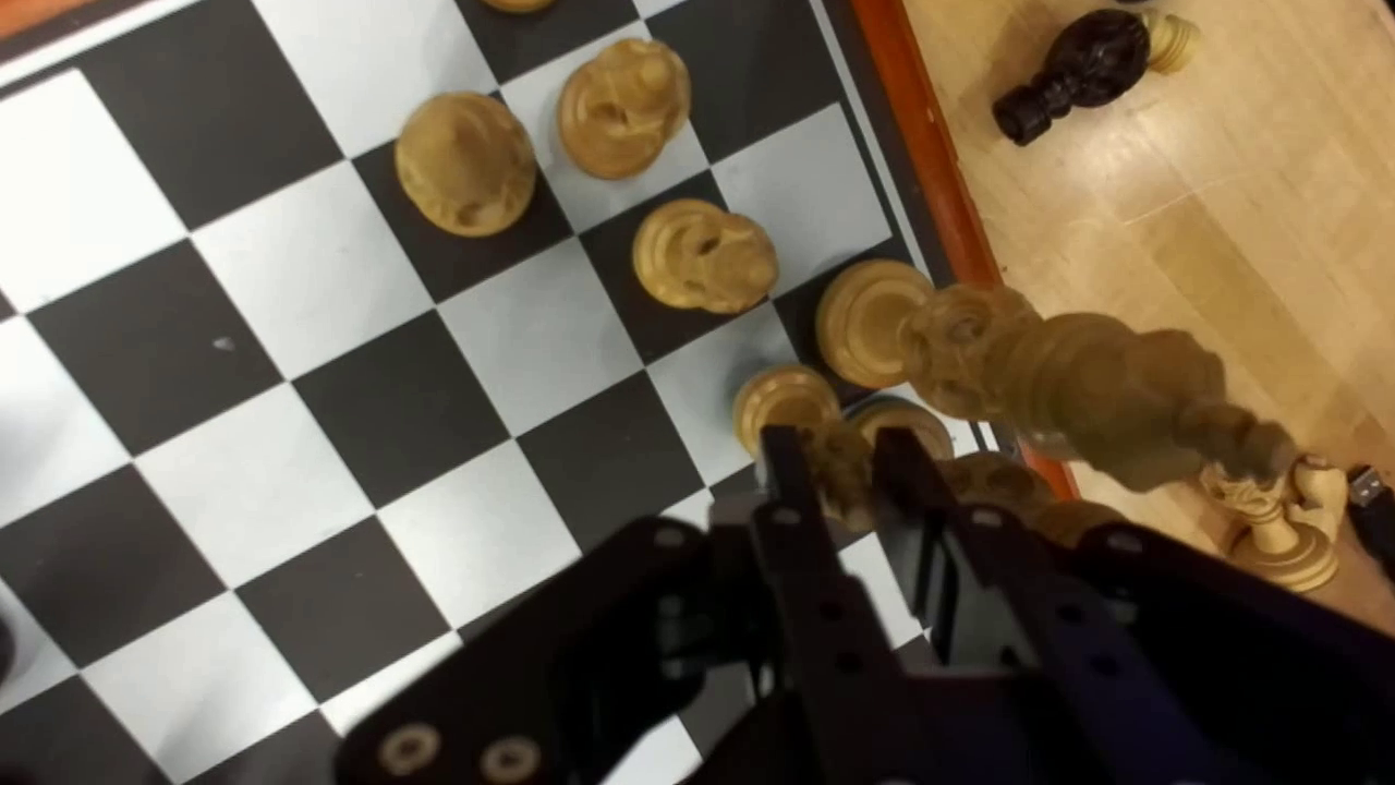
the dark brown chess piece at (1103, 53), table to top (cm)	2.4
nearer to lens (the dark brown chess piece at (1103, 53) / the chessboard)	chessboard
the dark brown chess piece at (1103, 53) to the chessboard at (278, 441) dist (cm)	24.6
